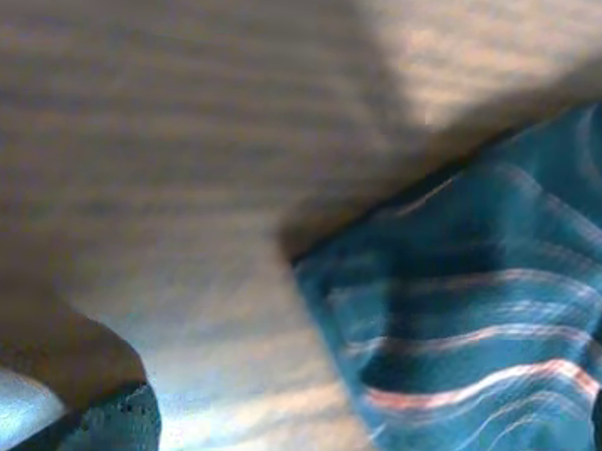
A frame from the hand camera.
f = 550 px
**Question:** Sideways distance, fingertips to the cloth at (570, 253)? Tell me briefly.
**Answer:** Roughly 5 centimetres to the right for the cloth at (570, 253).

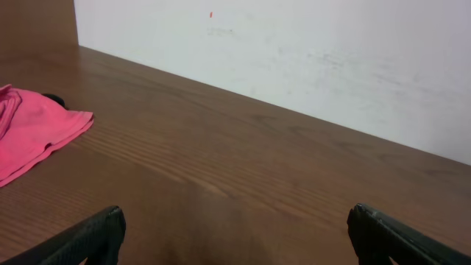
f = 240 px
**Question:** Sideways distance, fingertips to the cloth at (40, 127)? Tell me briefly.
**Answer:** Roughly 29 centimetres to the left for the cloth.

